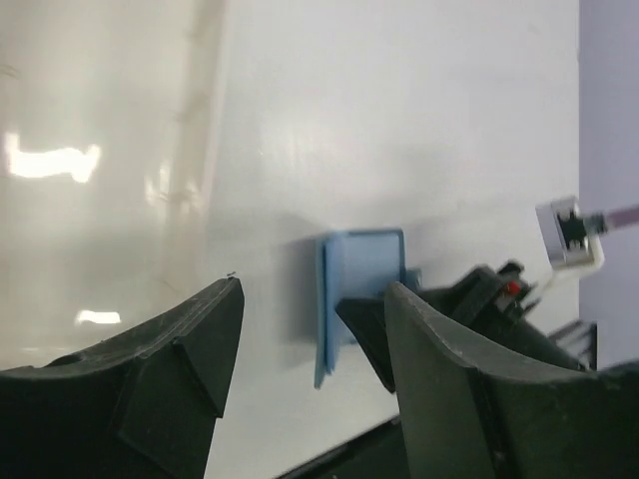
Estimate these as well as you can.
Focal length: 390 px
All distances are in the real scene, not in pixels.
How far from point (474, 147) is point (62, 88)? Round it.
around 39 cm
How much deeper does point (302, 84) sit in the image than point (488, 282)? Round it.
around 8 cm
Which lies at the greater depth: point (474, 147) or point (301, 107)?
point (474, 147)
